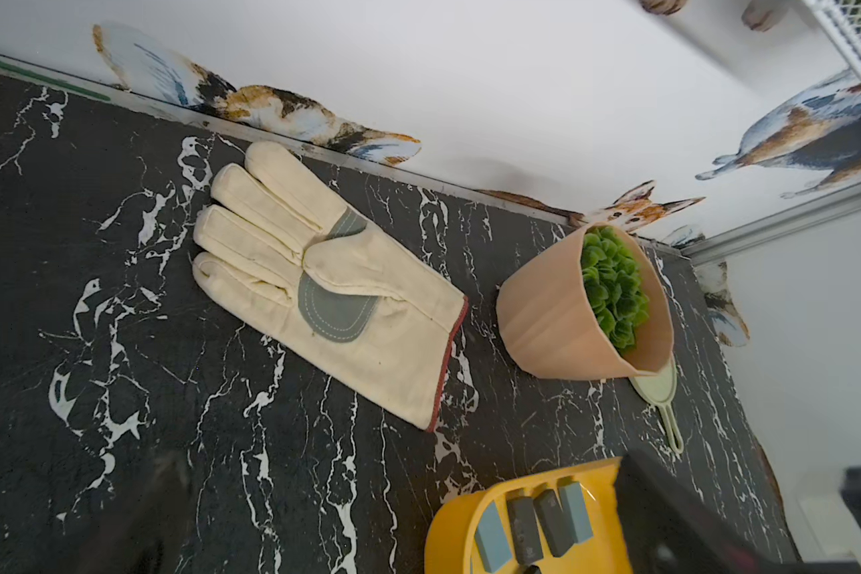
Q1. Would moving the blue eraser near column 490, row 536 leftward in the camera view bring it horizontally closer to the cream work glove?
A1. Yes

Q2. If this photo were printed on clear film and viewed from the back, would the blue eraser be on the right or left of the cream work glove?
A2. Left

